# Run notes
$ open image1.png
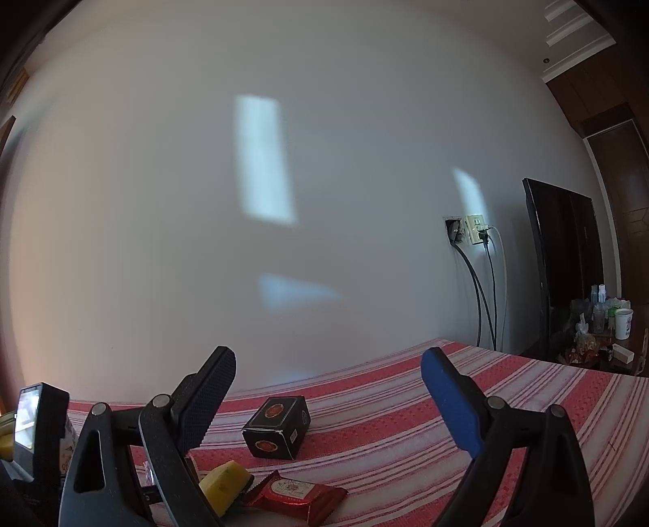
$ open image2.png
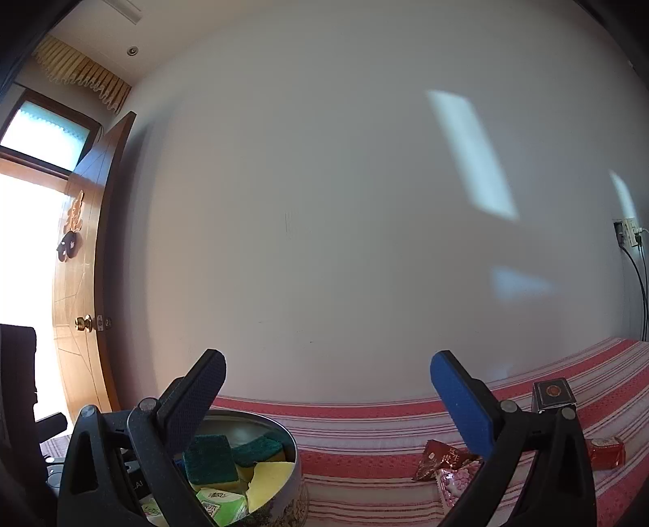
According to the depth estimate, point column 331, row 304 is 51cm from the camera.
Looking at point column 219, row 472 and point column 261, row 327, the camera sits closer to point column 219, row 472.
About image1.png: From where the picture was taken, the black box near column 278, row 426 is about 24cm away.
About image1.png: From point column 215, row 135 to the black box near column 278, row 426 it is 60cm.
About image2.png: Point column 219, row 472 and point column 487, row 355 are 50cm apart.
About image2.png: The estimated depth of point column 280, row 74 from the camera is 62cm.
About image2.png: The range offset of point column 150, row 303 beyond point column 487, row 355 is 24cm.
